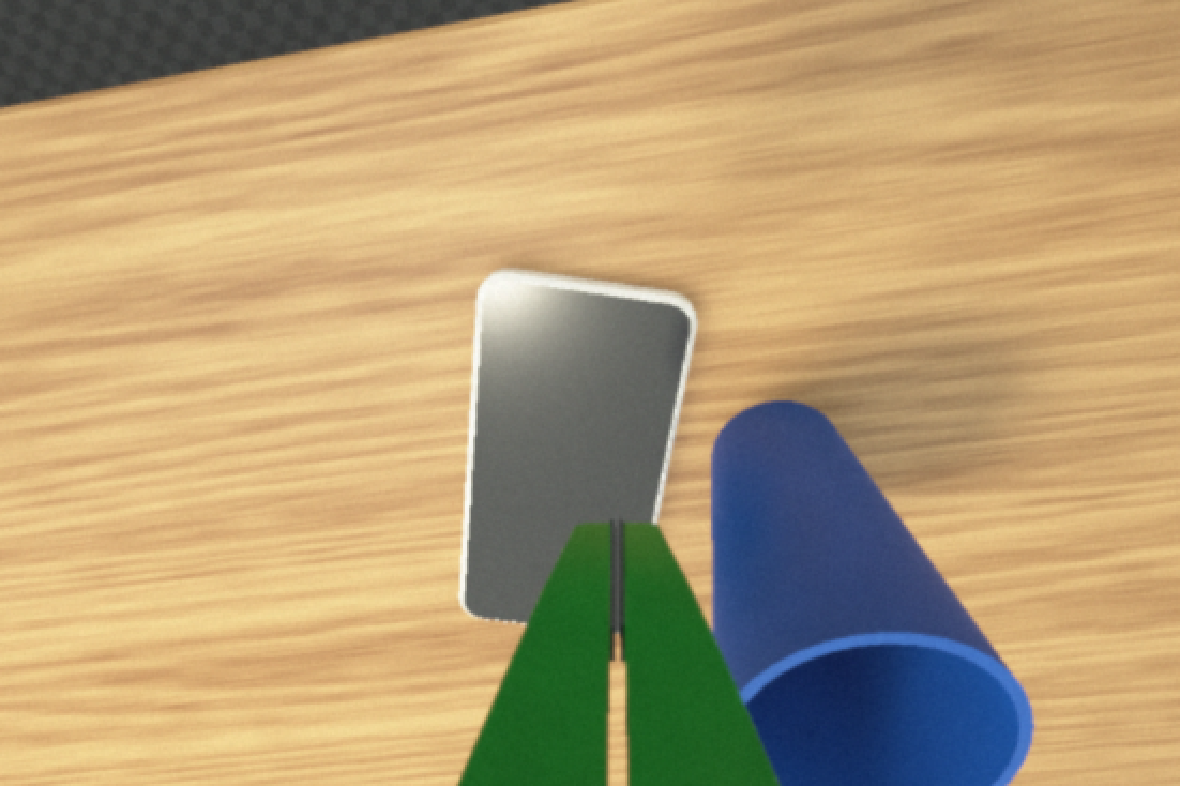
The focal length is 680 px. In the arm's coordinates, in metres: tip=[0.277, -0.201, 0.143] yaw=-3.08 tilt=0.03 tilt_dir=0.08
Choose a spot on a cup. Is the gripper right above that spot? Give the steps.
Cup: pixel (844, 587)
Where the gripper would land: (627, 301)
Error right in the picture: about 0.049 m
Error up in the picture: about -0.032 m
Picture right, in the arm's axes = (cos(yaw), sin(yaw)) = (cos(-3.08), sin(-3.08)) = (-0.998, -0.062)
Picture up, in the arm's axes = (-sin(yaw), cos(yaw)) = (0.062, -0.998)
Move = error right * picture right + error up * picture up = 0.049 * (-0.998, -0.062) + (-0.032) * (0.062, -0.998) = (-0.051, 0.029) m
Goal = tip + move = (0.277, -0.201) + (-0.051, 0.029) = (0.226, -0.172) m
Distance to move = sqrt((-0.051)^2 + 0.029^2) = 0.059 m
Lined up (within 0.02 m)? 0.059 >= 0.02, so no
